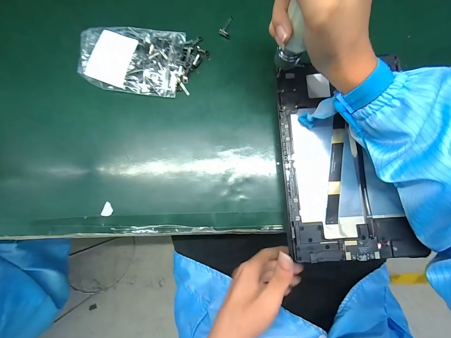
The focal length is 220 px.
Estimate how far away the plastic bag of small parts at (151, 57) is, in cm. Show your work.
Endpoints: (79, 43), (209, 56)
Physical span ≈ 18.0 cm
Span in the image = √((209 - 79)² + (56 - 43)²) = 131 px
Depth = focal length × physical span / span in the image = 220 × 18.0 / 131 = 30.2 cm
